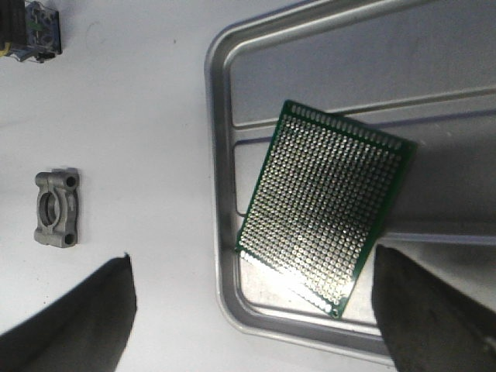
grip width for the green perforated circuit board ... 6.0 cm
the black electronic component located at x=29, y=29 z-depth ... 26.2 cm
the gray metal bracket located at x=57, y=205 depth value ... 27.3 cm
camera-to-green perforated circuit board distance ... 16.5 cm
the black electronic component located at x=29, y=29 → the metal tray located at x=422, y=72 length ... 25.2 cm
